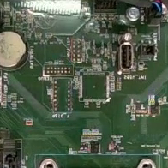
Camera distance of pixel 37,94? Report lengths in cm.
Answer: 19.5
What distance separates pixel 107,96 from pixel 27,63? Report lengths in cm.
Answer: 5.0
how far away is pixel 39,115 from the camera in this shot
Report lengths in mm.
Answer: 193
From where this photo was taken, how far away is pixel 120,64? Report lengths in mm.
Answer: 188
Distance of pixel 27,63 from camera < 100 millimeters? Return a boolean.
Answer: false
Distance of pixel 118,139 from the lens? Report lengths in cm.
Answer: 19.3
